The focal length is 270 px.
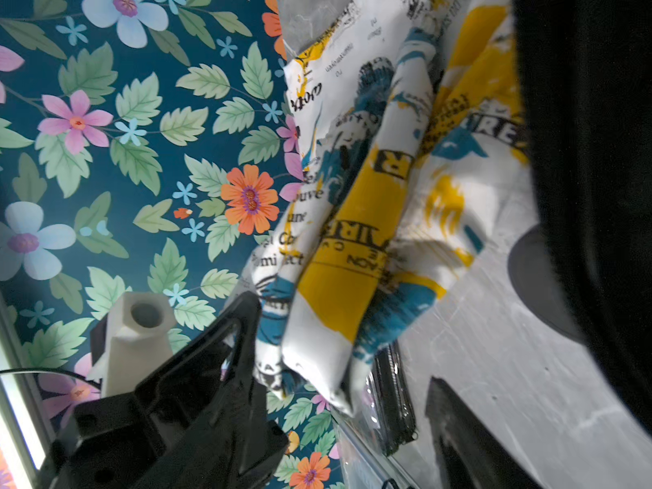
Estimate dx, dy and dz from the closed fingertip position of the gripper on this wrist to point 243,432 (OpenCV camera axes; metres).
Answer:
(-0.030, 0.013, 0.002)

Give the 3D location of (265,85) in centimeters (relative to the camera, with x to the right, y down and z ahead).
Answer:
(-9.9, -24.7, 45.0)

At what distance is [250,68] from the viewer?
437 mm

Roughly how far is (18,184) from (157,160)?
144mm

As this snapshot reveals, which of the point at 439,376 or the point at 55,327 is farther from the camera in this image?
the point at 55,327

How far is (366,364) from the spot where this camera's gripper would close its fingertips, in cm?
1.9

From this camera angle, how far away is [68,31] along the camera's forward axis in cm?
33.5

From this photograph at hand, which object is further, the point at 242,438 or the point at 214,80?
the point at 214,80

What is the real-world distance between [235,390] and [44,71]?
45.4 centimetres

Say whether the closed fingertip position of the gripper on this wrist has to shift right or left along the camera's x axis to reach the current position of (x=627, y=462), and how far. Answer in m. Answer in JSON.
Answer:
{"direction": "right", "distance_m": 0.164}

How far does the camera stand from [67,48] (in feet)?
1.104

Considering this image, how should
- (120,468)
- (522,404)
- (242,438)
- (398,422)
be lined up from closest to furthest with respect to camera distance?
(242,438)
(120,468)
(522,404)
(398,422)

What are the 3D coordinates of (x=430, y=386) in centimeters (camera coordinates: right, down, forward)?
(3.5, 4.5, 9.3)

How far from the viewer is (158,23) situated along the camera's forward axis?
0.375 m

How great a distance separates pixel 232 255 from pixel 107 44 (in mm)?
305

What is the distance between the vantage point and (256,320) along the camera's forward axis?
14.2cm

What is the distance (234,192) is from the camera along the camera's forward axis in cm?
44.6

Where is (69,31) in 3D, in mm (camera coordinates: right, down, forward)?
(-311, -243, 336)

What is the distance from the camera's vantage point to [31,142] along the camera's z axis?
33.2cm

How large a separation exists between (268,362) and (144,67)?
17.08 inches

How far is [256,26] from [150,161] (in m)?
0.260

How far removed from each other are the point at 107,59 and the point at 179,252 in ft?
0.820

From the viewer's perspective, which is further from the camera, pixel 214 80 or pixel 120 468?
pixel 214 80

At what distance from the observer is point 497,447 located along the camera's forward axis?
0.065 m

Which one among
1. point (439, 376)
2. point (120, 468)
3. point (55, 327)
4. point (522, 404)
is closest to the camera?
point (120, 468)

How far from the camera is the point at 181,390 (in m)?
0.153

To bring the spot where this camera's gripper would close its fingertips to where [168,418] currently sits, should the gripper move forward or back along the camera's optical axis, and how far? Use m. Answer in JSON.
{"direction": "forward", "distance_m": 0.047}
